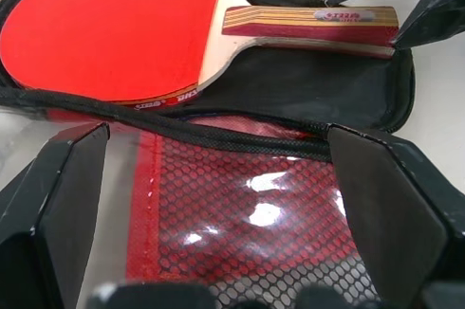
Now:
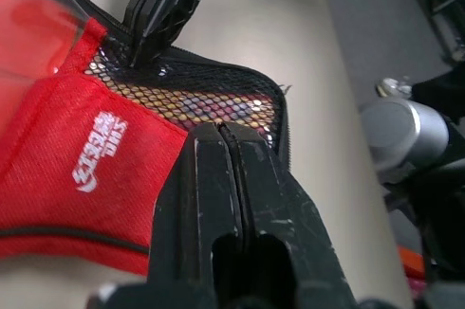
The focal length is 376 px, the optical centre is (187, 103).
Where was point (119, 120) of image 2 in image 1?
hidden
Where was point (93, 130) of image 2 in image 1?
hidden
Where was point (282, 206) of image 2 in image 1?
on the gripper
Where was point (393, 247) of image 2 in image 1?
out of view
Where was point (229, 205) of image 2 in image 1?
on the gripper
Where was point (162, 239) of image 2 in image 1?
on the gripper
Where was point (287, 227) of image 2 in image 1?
on the gripper
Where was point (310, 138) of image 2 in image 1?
out of view
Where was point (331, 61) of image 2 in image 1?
out of view
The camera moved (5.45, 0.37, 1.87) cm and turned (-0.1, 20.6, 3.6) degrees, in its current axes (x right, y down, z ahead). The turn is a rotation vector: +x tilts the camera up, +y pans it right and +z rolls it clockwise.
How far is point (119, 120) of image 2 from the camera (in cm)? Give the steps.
Match in image 1: hidden, so can't triangulate
Depth by eye: about 17.2 cm
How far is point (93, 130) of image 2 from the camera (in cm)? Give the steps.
Match in image 1: hidden, so can't triangulate
Depth by eye: about 16.5 cm
